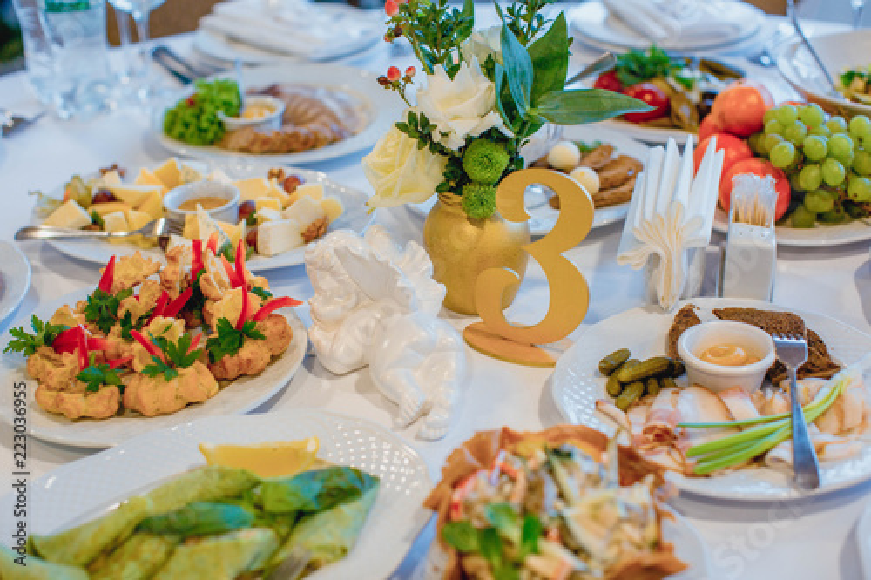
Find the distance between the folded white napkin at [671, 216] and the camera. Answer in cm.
I'd estimate 86 cm.
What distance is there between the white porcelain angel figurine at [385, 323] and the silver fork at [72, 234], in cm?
It comes to 33 cm.
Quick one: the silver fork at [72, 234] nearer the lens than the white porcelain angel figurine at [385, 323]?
No
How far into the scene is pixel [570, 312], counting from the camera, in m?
Pixel [570, 312] sits about 0.85 m away.
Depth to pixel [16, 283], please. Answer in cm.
It's about 94 cm away.
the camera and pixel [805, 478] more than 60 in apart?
No
